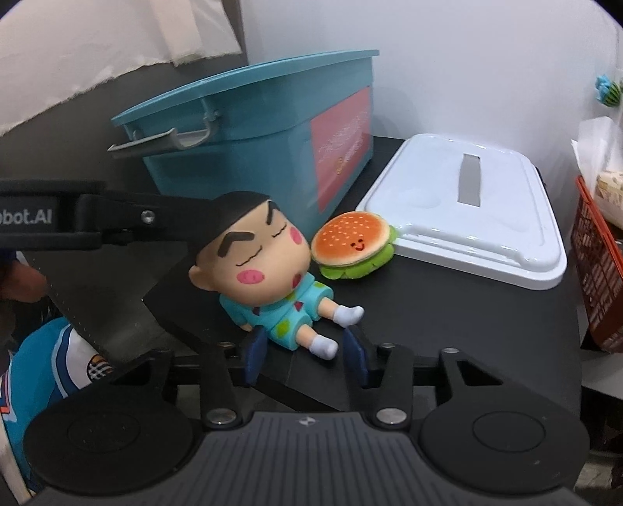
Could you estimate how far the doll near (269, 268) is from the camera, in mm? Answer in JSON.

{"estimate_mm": 148}

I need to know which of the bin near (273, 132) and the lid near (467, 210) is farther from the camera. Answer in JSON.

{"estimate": "lid"}

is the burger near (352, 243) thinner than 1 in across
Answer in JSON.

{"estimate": false}

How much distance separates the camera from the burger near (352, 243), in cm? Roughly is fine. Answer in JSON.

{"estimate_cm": 20}

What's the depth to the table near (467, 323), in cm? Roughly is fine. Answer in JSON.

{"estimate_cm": 17}

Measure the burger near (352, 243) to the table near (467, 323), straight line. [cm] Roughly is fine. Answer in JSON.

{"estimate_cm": 10}

